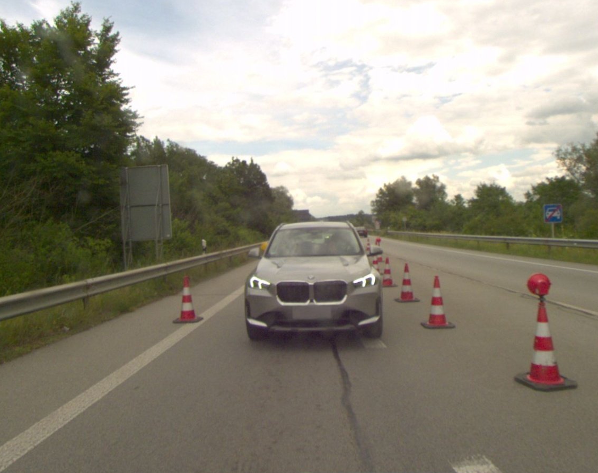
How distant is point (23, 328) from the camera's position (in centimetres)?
729

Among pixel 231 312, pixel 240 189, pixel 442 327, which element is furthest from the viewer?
pixel 240 189

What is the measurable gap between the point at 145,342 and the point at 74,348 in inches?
39.0

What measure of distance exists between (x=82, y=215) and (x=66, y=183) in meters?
2.32

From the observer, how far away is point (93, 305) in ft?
31.3

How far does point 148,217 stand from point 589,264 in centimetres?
1498

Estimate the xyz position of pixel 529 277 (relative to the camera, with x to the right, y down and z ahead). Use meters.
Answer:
(6.64, 1.18, 13.78)

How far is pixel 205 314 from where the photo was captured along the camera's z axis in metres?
9.70

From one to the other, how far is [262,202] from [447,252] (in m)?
27.4

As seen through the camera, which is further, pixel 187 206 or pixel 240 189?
pixel 240 189

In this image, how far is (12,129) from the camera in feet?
50.1

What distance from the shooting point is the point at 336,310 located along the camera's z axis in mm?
5631

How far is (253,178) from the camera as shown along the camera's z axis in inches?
1956

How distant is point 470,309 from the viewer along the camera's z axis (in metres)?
9.16

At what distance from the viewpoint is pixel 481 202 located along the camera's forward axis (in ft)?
205

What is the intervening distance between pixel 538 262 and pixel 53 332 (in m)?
16.7

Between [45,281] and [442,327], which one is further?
[45,281]

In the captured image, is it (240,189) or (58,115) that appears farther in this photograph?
(240,189)

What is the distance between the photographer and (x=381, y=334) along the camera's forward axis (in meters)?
6.43

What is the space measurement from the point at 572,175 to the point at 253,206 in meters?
31.7

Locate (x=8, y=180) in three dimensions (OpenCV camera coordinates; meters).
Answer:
(-8.62, -1.66, 14.49)

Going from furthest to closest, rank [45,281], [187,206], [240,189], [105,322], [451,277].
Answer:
[240,189] → [187,206] → [451,277] → [45,281] → [105,322]

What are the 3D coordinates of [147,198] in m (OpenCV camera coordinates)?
(-4.94, -1.24, 15.87)
